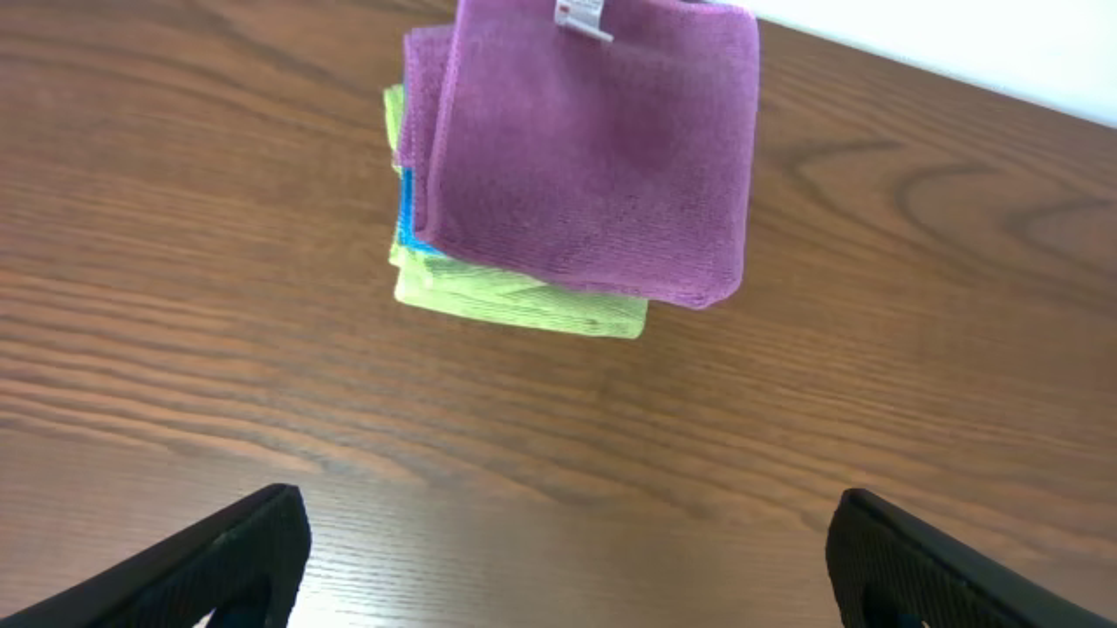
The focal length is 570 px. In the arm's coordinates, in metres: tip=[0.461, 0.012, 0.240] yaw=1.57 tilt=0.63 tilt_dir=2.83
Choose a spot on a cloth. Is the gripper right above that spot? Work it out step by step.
Cloth: at (583, 177)
Going straight down, the gripper lands at: (467, 430)
Gap right in the picture: about 0.036 m
Gap up in the picture: about 0.110 m
Picture right, in the arm's axes = (cos(yaw), sin(yaw)) = (cos(1.57), sin(1.57)) = (0.001, 1.000)
Picture up, in the arm's axes = (-sin(yaw), cos(yaw)) = (-1.000, 0.001)
Move = gap right * picture right + gap up * picture up = 0.036 * (0.001, 1.000) + 0.110 * (-1.000, 0.001) = (-0.110, 0.036) m
Target = tip + move = (0.461, 0.012) + (-0.110, 0.036) = (0.351, 0.048) m
Distance to move = sqrt((-0.110)^2 + 0.036^2) = 0.116 m
Lined up (within 0.02 m)? 0.116 >= 0.02, so no
